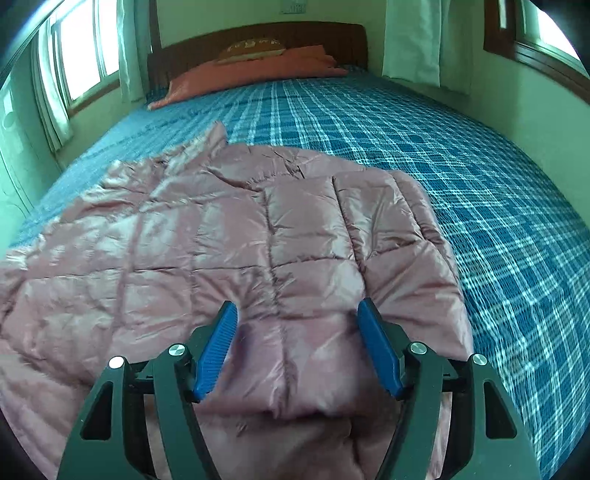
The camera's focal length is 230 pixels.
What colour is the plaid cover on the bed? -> The plaid cover is blue with white lines.
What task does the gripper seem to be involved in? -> Handling or folding a garment on a bed
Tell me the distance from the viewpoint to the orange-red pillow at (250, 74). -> 31.8 inches.
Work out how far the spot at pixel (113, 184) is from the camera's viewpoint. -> 8.8 inches.
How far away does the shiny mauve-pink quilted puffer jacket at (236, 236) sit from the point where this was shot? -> 6.0 inches.
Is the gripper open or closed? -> Open
